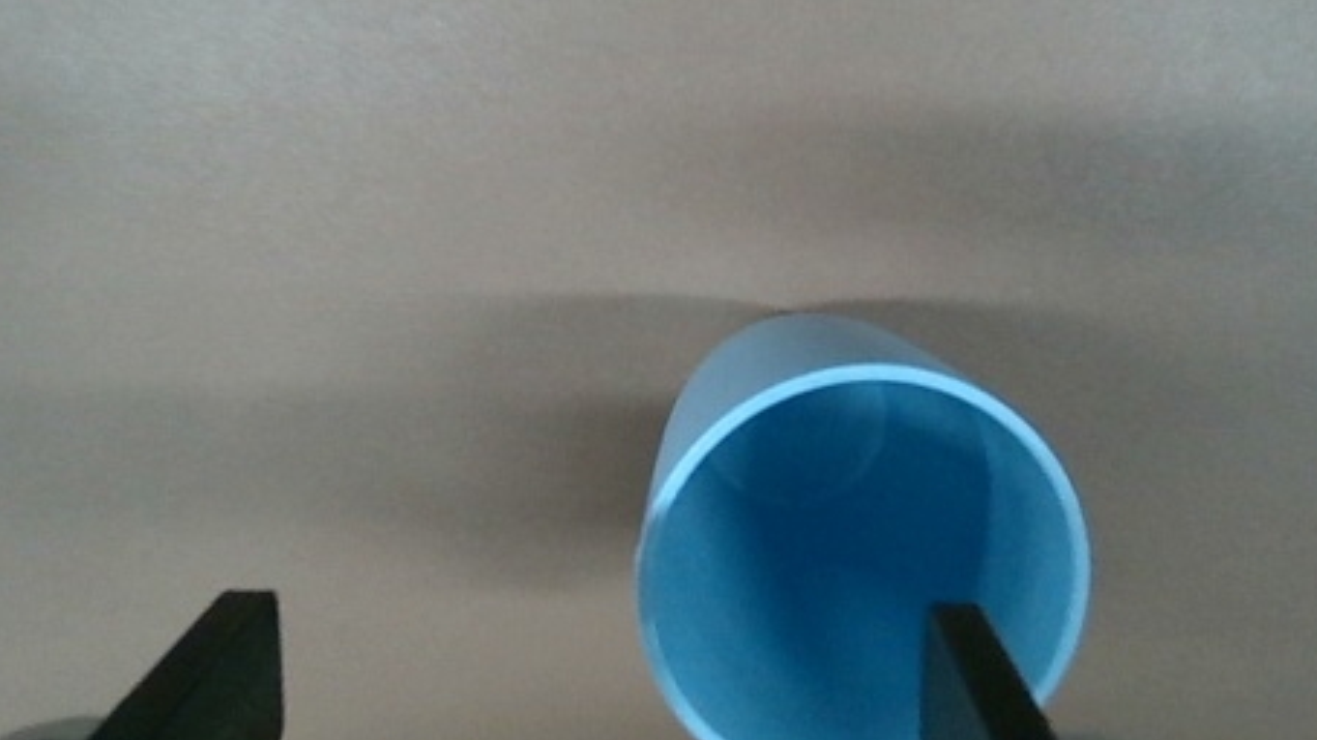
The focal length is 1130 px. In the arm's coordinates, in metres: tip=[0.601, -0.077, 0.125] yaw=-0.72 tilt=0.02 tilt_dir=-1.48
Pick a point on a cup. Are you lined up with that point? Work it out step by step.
Cup: pixel (828, 564)
Spot straight below the gripper: (627, 427)
Error right in the picture: about 0.049 m
Error up in the picture: about -0.025 m
Picture right, in the arm's axes = (cos(yaw), sin(yaw)) = (cos(-0.72), sin(-0.72)) = (0.752, -0.659)
Picture up, in the arm's axes = (-sin(yaw), cos(yaw)) = (0.659, 0.752)
Move = error right * picture right + error up * picture up = 0.049 * (0.752, -0.659) + (-0.025) * (0.659, 0.752) = (0.020, -0.051) m
Goal = tip + move = (0.601, -0.077) + (0.020, -0.051) = (0.621, -0.128) m
Length of the move = sqrt(0.020^2 + (-0.051)^2) = 0.055 m
Lined up (within 0.02 m)? 0.055 >= 0.02, so no
